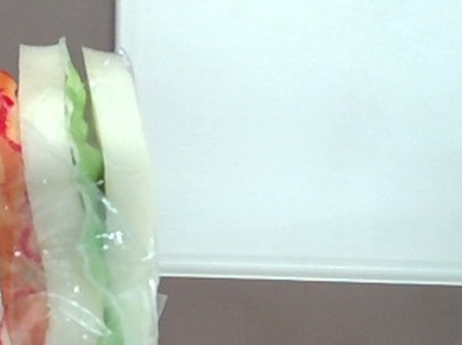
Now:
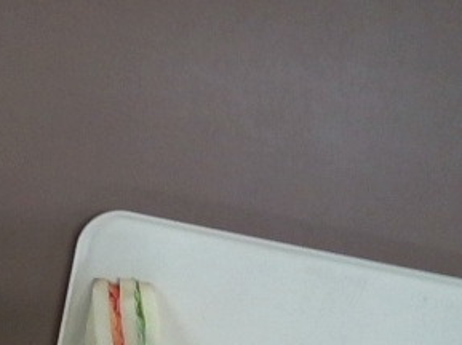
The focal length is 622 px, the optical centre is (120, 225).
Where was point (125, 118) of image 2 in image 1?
out of view
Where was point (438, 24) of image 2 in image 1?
out of view
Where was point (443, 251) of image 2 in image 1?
out of view
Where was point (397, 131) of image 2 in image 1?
out of view
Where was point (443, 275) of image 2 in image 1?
out of view
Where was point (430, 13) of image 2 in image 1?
out of view
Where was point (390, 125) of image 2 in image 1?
out of view
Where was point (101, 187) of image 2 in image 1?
out of view
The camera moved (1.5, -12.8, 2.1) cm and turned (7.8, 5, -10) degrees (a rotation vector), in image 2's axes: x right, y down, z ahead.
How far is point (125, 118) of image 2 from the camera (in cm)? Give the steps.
Same point in image 1: out of view, so can't triangulate
Depth ≈ 47.7 cm
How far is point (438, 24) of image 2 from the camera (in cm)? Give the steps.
Same point in image 1: out of view, so can't triangulate
Depth ≈ 46.6 cm
